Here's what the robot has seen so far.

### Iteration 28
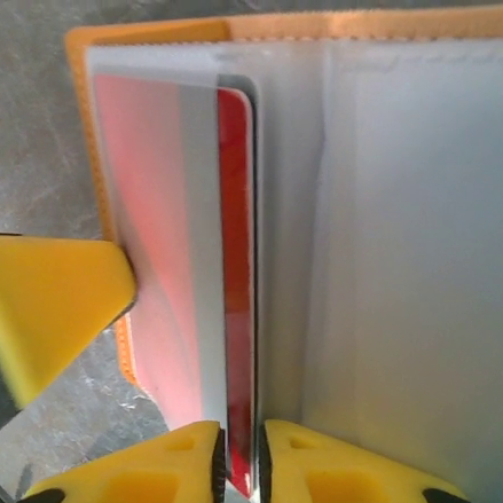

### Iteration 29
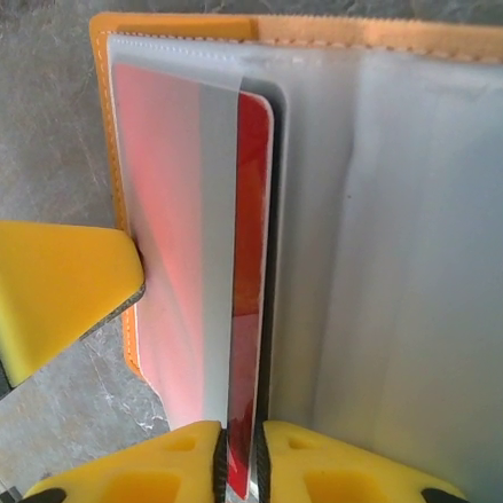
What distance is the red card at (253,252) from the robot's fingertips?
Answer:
4.3cm
